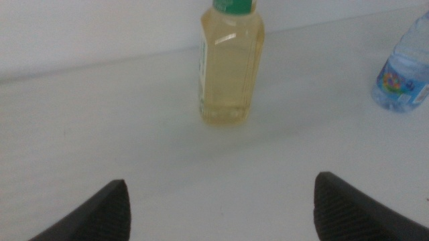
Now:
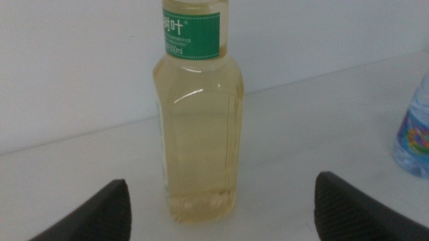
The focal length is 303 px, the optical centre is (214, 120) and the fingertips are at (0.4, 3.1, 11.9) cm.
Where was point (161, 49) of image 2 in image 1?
out of view
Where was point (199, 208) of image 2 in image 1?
[222, 116]
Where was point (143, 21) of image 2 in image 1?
out of view
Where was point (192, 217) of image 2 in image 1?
[217, 121]
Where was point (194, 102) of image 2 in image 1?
[229, 44]
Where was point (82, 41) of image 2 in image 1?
out of view
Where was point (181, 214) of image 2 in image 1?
[210, 119]
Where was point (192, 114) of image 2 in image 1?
[226, 52]
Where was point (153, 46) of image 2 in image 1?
out of view
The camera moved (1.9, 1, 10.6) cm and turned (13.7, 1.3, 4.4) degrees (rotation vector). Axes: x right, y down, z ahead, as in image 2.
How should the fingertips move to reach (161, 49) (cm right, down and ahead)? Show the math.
Same point in image 1: out of view, so can't triangulate
Depth ≈ 35.1 cm
Right of the camera = (x - centre x) × depth / focal length = (161 - 214) × 35.1 / 303 = -6.1 cm
Down from the camera = (y - centre y) × depth / focal length = (49 - 120) × 35.1 / 303 = -8.2 cm
Offset = (right, down, depth) - fingertips = (-6.1, -8.2, 35.1) - (0.4, 3.1, 11.9) = (-6.5, -11.3, 23.2) cm
Between the fingers? no
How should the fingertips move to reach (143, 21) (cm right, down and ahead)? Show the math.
Same point in image 1: out of view, so can't triangulate
Depth ≈ 32.8 cm
Right of the camera = (x - centre x) × depth / focal length = (143 - 214) × 32.8 / 303 = -7.7 cm
Down from the camera = (y - centre y) × depth / focal length = (21 - 120) × 32.8 / 303 = -10.7 cm
Offset = (right, down, depth) - fingertips = (-7.7, -10.7, 32.8) - (0.4, 3.1, 11.9) = (-8.1, -13.8, 20.9) cm
Between the fingers? no
